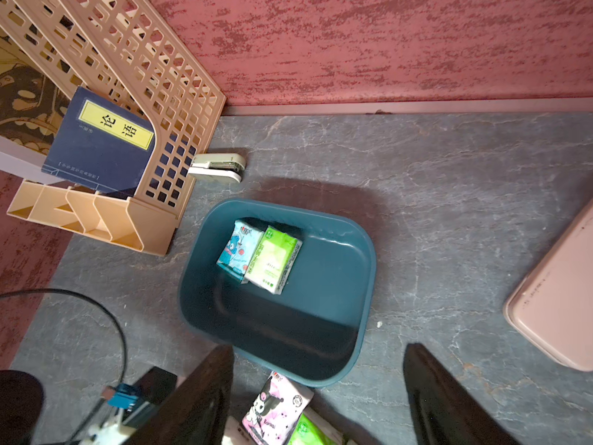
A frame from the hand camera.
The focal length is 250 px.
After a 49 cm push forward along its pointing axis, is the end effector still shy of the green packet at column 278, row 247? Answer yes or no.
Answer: No.
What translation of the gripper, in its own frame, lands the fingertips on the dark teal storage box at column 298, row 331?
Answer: Left 2.3 cm, down 17.8 cm and forward 16.5 cm.
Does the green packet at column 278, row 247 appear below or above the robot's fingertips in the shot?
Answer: Above.
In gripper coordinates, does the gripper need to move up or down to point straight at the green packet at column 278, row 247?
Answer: Down.
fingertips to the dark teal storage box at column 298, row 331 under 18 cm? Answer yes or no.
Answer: No.
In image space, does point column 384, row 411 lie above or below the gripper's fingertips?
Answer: Below.
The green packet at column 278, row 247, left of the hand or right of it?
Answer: Left.
